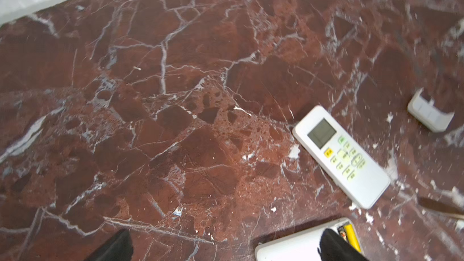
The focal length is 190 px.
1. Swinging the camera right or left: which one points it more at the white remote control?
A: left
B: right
B
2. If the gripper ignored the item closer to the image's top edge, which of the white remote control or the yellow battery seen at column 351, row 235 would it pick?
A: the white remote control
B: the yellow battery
B
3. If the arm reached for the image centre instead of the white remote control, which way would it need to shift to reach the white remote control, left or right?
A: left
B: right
B
